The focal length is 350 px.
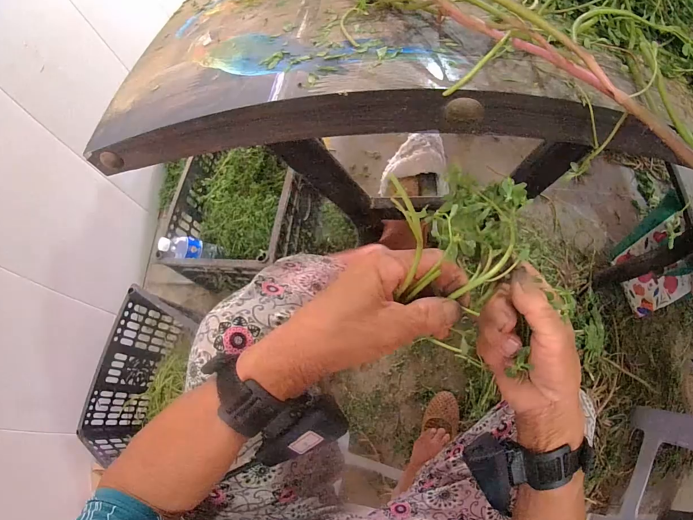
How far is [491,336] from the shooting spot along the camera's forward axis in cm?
22.4

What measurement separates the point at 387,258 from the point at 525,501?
0.236m

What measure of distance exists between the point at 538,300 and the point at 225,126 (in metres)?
0.270

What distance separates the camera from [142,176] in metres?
1.108

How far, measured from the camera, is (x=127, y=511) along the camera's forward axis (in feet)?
0.528

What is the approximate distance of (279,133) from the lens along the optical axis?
0.272 meters

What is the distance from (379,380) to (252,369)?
727mm

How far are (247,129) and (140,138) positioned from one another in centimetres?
10.9

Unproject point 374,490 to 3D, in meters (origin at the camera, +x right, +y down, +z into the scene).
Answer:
(0.076, 0.590, 0.754)

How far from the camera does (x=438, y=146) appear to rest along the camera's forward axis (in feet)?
1.858

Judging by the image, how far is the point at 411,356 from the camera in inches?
34.23

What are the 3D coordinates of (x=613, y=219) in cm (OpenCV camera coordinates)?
(89.0, -15.6, 90.9)

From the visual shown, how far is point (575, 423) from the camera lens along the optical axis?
0.197 meters

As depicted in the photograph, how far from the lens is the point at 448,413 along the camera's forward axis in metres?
0.770

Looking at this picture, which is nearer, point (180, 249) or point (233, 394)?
point (233, 394)

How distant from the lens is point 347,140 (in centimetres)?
113.8

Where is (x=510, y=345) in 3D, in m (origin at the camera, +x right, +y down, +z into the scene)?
(0.113, 0.057, 0.216)

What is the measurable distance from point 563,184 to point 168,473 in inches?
46.25

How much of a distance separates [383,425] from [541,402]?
27.29 inches
